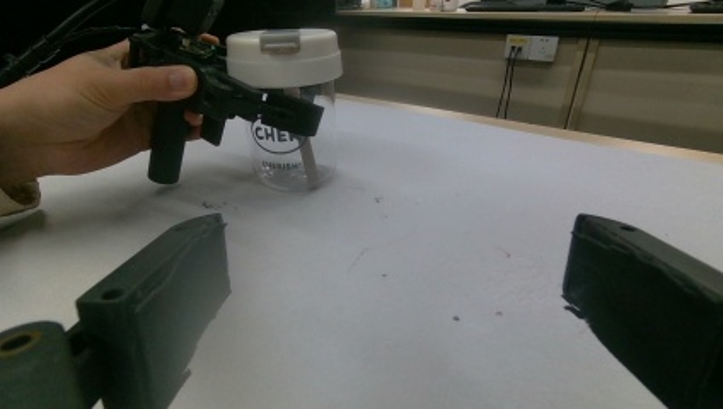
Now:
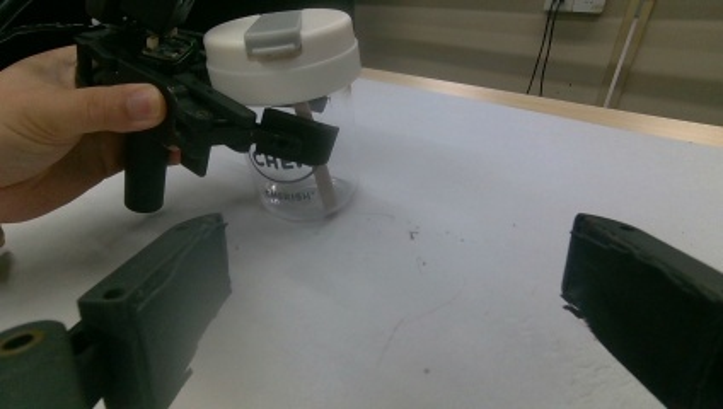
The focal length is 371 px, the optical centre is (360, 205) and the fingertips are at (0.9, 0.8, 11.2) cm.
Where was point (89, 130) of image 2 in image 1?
[138, 99]
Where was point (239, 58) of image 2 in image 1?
[254, 51]
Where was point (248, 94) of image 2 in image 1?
[257, 79]
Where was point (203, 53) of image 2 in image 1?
[223, 52]
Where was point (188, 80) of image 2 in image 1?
[215, 66]
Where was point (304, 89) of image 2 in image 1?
[300, 77]
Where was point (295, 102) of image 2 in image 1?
[292, 86]
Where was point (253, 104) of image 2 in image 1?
[260, 88]
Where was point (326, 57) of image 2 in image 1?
[317, 55]
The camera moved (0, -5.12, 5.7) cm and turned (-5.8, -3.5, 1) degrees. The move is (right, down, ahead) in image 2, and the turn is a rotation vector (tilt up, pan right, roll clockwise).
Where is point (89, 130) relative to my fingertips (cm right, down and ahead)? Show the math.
Match in image 1: (138, 99)
Lens distortion: small
Corrected for the turn = (138, 99) rotated by (5.8, 3.5, -1) degrees = (159, 65)
Shift in x = 159 - 89 = 70 px
Pixels from centre = 159 - 360 = -201 px
Depth = (focal length * move right - pixels from centre * move ahead) / shift = (371 * 0 - (-201) * 5.7) / 70 = (0 - (-1145.7)) / 70 = 1145.7 / 70 = 16.4 cm
Right of the camera = (x - centre x) * depth / focal length = (89 - 360) * 16.4 / 371 = -12.0 cm
Down from the camera = (y - centre y) * depth / focal length = (130 - 205) * 16.4 / 371 = -3.3 cm
From the fingertips = (right, down, depth) - fingertips = (-12.0, -3.3, 16.4) - (0.9, 0.8, 11.2) = (-12.9, -4.1, 5.2) cm
Would the fingertips close on that exact spot? no
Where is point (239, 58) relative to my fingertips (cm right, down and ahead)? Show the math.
Match in image 1: (254, 51)
Lens distortion: small
Corrected for the turn = (254, 51) rotated by (5.8, 3.5, -1) degrees = (271, 10)
Shift in y = 10 - 58 = -48 px
Pixels from centre = 10 - 205 = -195 px
Depth = (focal length * move down - pixels from centre * move ahead) / shift = (371 * (-5.12) - (-195) * 5.7) / (-48) = (-1899.52 - (-1111.5)) / (-48) = -788.02 / (-48) = 16.4 cm
Right of the camera = (x - centre x) * depth / focal length = (239 - 360) * 16.4 / 371 = -5.3 cm
Down from the camera = (y - centre y) * depth / focal length = (58 - 205) * 16.4 / 371 = -6.5 cm
From the fingertips = (right, down, depth) - fingertips = (-5.3, -6.5, 16.4) - (0.9, 0.8, 11.2) = (-6.2, -7.3, 5.2) cm
Would the fingertips close on that exact spot? no
